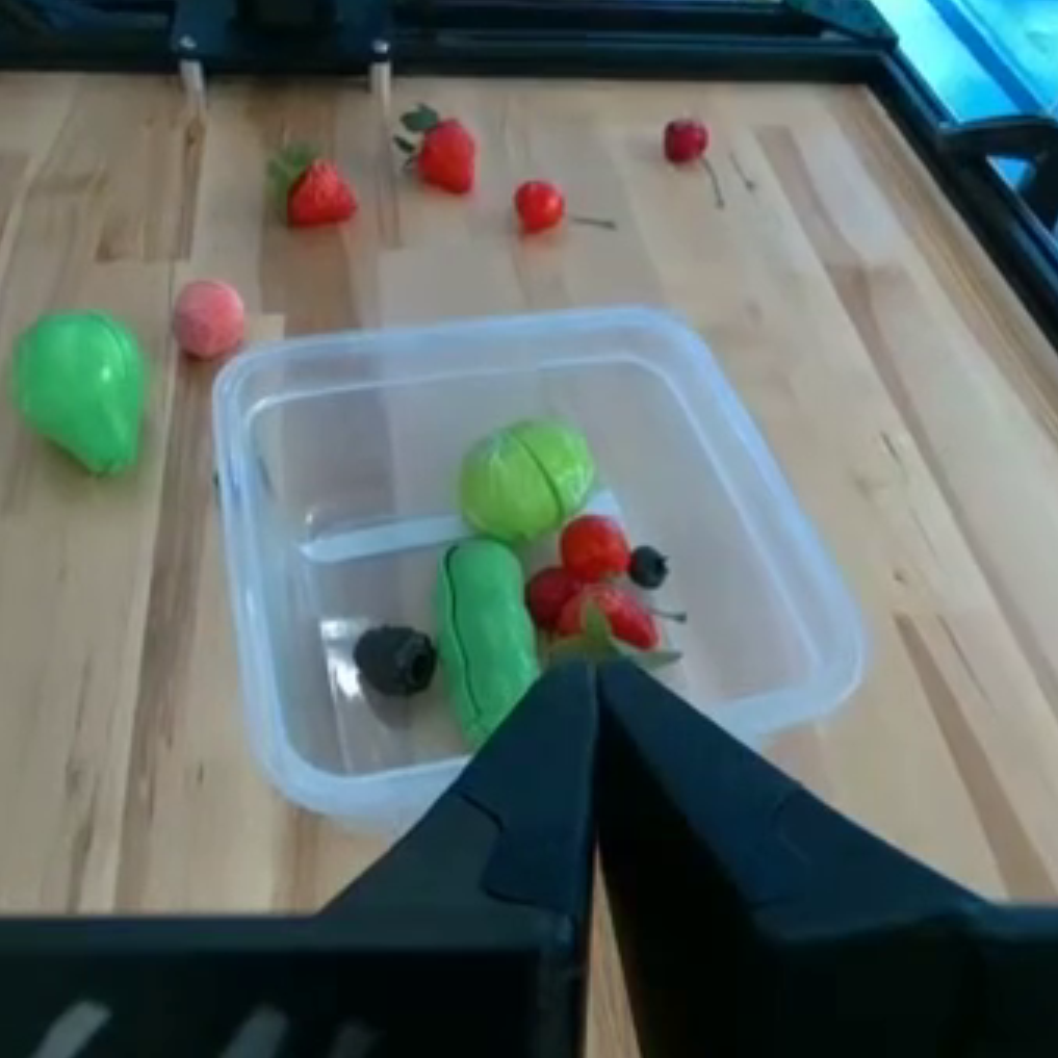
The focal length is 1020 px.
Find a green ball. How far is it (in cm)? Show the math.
Location: (525, 475)
Endpoints: (462, 512), (588, 449)
Size in the image = sqrt((588 - 462)^2 + (512 - 449)^2) = 141 px
Real size: about 5.1 cm
Depth = focal length * real size / size in the image = 1020 * 5.1 / 141 = 36.9 cm
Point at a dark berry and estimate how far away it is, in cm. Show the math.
Location: (394, 650)
Endpoints: (354, 660), (435, 660)
Size in the image = 435 - 354 = 81 px
Real size: about 2.7 cm
Depth = focal length * real size / size in the image = 1020 * 2.7 / 81 = 34.0 cm
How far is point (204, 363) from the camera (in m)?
0.431
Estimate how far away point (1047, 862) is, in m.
0.321
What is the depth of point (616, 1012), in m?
0.282
